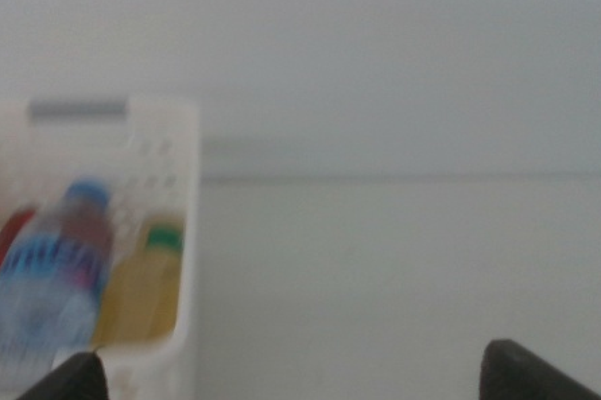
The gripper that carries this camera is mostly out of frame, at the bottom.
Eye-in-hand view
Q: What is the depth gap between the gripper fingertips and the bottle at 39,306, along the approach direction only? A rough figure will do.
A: 227 millimeters
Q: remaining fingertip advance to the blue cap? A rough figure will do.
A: 357 millimeters
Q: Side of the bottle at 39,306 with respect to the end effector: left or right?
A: Left
